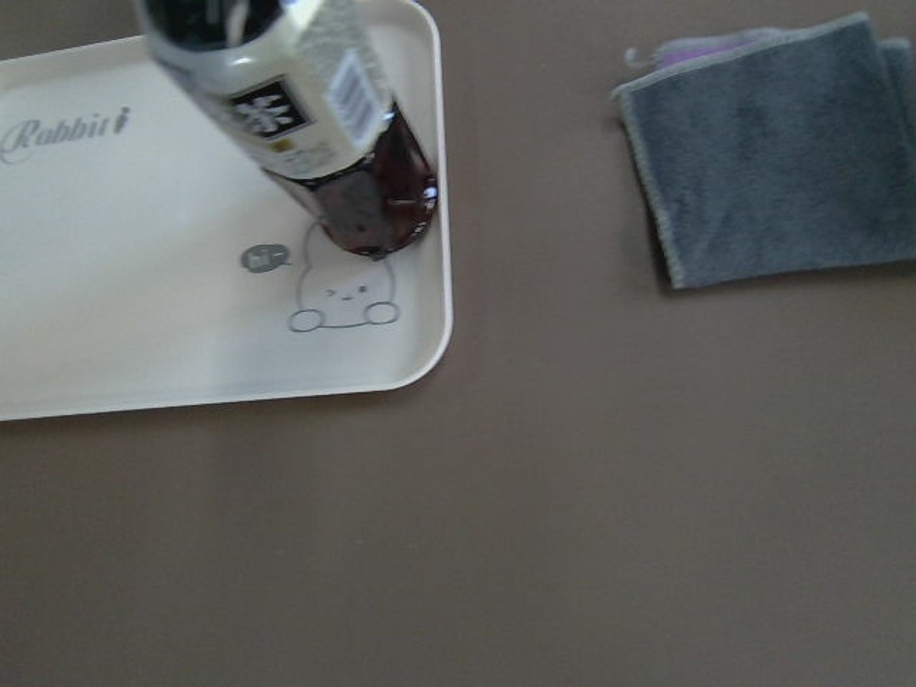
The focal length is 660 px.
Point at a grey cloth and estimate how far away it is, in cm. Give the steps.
Location: (775, 146)
Edge pixels: (757, 40), (793, 271)
Size in pixels = √((793 − 757)² + (271 − 40)²) = 234 px
Physical size ≈ 12.1 cm
Distance = focal length × physical size / size in pixels = 660 × 12.1 / 234 = 34.1 cm
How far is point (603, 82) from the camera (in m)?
0.356
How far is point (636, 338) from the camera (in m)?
0.328
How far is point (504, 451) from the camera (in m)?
0.330
